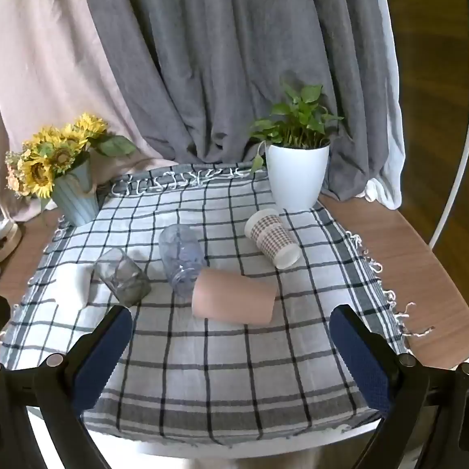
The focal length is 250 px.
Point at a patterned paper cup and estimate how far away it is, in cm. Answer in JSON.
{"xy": [273, 237], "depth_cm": 41.0}
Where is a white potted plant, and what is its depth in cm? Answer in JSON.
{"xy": [296, 177], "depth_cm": 48.8}
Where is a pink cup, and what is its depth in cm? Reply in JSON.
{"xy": [234, 296], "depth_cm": 32.0}
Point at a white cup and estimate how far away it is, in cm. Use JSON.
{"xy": [75, 284], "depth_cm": 36.3}
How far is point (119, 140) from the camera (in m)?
0.563
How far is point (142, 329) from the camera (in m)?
0.352
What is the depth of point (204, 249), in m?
0.482
